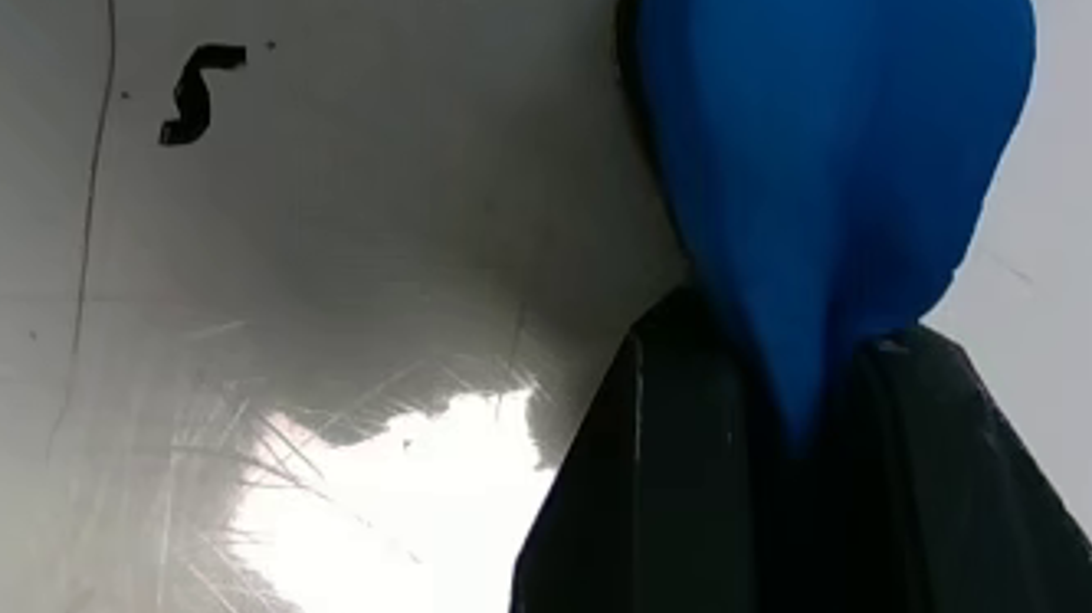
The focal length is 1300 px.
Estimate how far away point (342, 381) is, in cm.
12.3
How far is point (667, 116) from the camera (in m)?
0.107
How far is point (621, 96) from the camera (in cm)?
12.3
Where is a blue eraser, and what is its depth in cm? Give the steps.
Location: (831, 136)
Endpoints: (670, 212), (1010, 127)
Apparent size = √((1010 - 670)² + (212 - 127)²) = 350 px
Physical size ≈ 3.2 cm
Depth = focal length · physical size / apparent size = 1300 · 3.2 / 350 = 11.9 cm
